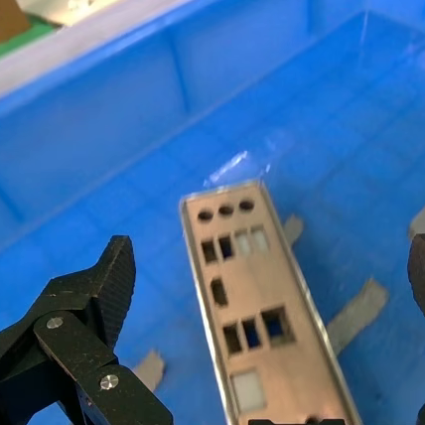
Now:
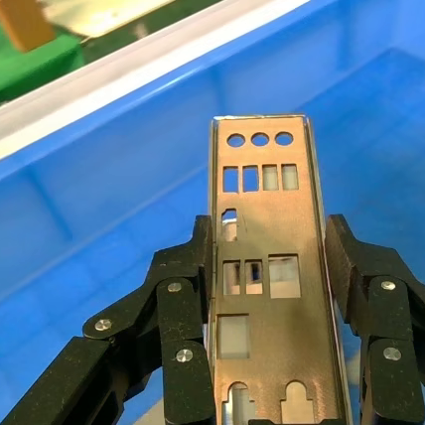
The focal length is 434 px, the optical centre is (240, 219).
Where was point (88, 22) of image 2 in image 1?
[64, 10]
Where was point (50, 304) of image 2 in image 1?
[0, 289]
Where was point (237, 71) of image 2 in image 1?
[194, 35]
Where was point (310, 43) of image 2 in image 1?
[273, 5]
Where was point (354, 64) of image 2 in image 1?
[324, 29]
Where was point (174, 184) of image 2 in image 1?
[134, 159]
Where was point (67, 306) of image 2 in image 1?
[18, 290]
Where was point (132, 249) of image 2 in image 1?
[89, 228]
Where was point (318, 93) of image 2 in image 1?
[286, 61]
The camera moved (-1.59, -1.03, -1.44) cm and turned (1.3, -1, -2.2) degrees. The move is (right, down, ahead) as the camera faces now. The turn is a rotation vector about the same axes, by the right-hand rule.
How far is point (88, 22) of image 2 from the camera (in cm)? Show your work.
Same point in image 1: (64, 10)
Lens distortion: small
Without the rotation = (64, 10) rotated by (-1.3, 1, 2.2) degrees = (82, 17)
Parallax in x = 82 − 88 = -6 px, too small to triangulate
Estimated depth ≈ 148.1 cm
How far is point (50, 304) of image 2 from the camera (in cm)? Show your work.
Same point in image 1: (0, 289)
Lens distortion: small
Without the rotation = (0, 289) rotated by (-1.3, 1, 2.2) degrees = (6, 289)
Parallax in x = 6 − 50 = -44 px
Pixels from centre = 6 − 240 = -234 px
Depth = (focal length × move right − pixels from centre × move ahead) / parallax = (434 × (-1.59) − (-234) × (-1.44)) / (-44) = (-690.06 − 336.96) / (-44) = -1027.02 / (-44) = 23.3 cm
